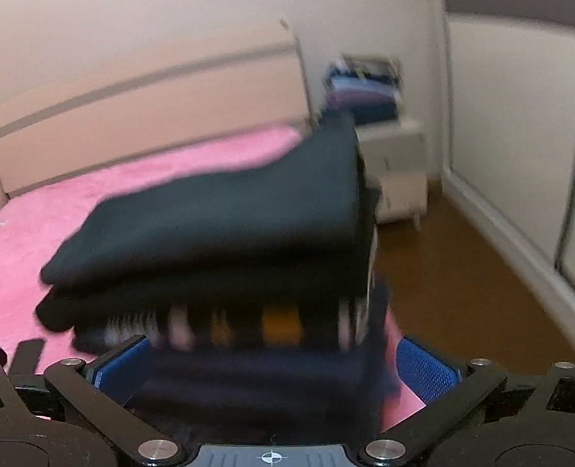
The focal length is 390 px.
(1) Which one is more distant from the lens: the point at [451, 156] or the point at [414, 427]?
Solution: the point at [451, 156]
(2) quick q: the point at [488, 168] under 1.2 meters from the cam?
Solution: no
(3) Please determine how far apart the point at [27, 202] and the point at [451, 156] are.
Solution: 2.1 meters
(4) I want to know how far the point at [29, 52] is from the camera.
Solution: 1.3 meters
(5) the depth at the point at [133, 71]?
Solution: 1.5 meters
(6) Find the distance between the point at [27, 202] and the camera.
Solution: 1.5 meters
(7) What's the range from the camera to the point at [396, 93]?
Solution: 1.5 meters
